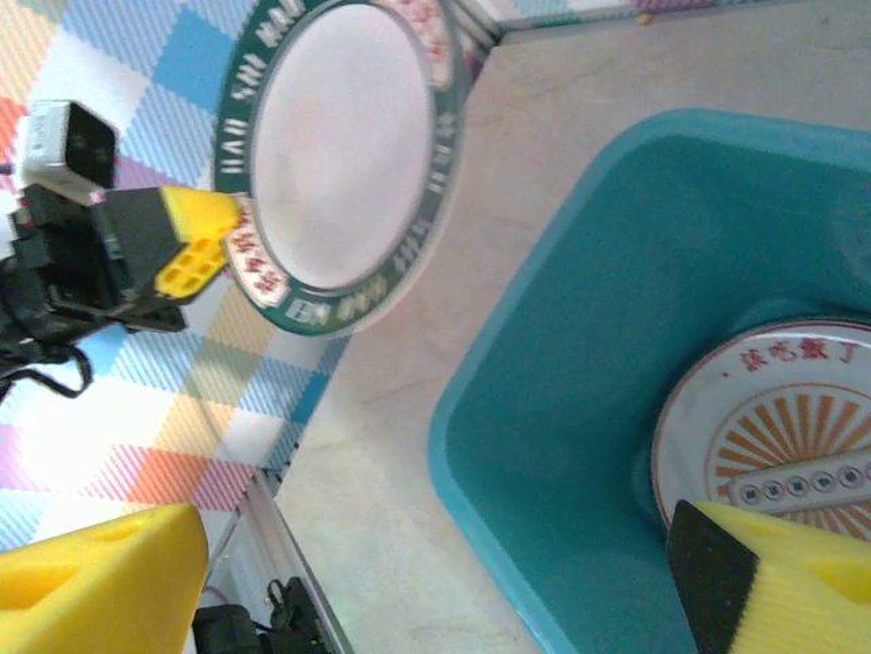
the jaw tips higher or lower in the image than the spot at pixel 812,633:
higher
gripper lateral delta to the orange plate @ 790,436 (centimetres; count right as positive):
+21.0
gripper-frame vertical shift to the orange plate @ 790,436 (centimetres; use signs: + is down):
+12.2
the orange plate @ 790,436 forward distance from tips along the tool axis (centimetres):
18.5
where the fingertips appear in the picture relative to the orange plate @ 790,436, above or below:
below
